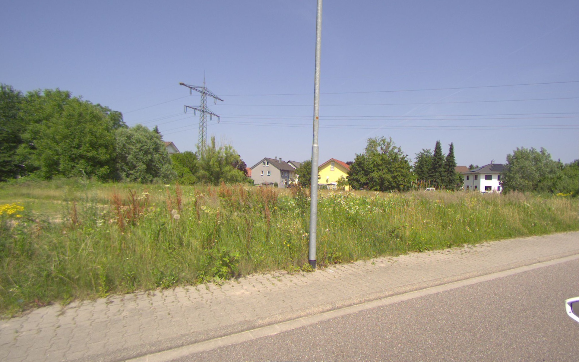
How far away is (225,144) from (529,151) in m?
53.8

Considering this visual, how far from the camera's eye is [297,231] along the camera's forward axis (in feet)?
18.9

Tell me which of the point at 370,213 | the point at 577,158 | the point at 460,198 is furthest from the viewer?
the point at 577,158

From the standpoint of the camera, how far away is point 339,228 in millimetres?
6461

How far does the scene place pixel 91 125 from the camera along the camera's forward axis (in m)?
32.5

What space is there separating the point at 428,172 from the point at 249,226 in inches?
3133

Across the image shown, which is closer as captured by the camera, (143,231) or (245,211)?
(143,231)

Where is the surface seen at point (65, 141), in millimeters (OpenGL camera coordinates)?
(-23577, 4217, -30931)

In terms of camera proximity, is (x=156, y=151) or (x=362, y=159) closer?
(x=156, y=151)

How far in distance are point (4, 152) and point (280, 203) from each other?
4024 centimetres

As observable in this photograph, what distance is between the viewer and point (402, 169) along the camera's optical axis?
61.8 meters

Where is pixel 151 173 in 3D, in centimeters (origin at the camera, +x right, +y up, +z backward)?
(-1982, 130, -4191)

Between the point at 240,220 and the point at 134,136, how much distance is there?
129ft

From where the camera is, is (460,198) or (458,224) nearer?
(458,224)

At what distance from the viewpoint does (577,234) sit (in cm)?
851

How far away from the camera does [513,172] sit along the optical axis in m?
47.9

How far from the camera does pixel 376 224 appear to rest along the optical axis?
651 centimetres

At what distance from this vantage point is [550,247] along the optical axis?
677cm

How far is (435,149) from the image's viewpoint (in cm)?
7498

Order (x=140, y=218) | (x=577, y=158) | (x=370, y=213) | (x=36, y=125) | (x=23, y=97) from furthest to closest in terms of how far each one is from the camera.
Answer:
(x=577, y=158), (x=23, y=97), (x=36, y=125), (x=370, y=213), (x=140, y=218)

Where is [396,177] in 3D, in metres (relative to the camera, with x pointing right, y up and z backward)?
(21.59, 1.12, -61.18)

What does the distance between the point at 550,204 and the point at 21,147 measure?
45.6m

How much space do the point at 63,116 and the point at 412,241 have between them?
37584 millimetres
